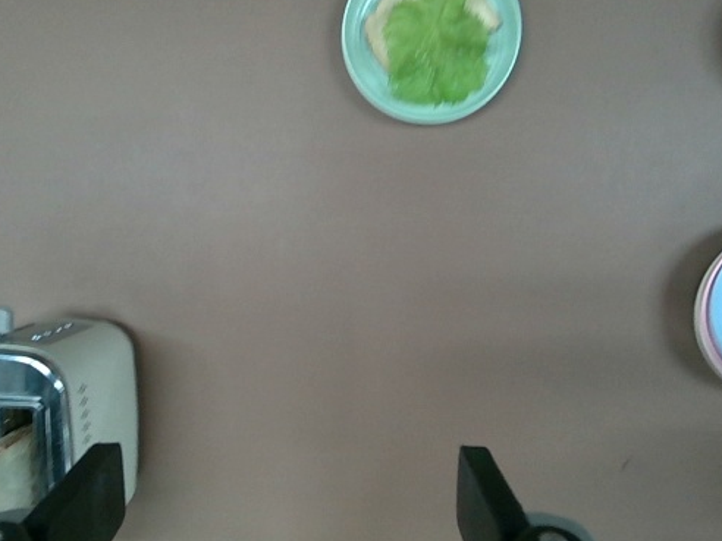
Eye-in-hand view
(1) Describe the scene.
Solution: A plain grey-brown surface is seen from above, with a mint-green plate at the top holding bread topped with lettuce. A cream and silver toaster with bread in its slot sits at the lower left, and part of a round, pink-rimmed object shows at the right edge. Two dark gripper fingers reach in from the bottom.
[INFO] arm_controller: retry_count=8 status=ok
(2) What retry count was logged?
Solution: The logged retry count was 8.
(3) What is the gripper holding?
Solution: Nothing
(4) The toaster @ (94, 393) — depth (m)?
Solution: 0.583
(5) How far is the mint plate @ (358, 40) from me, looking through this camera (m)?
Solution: 0.645
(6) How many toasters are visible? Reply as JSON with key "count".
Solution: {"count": 1}
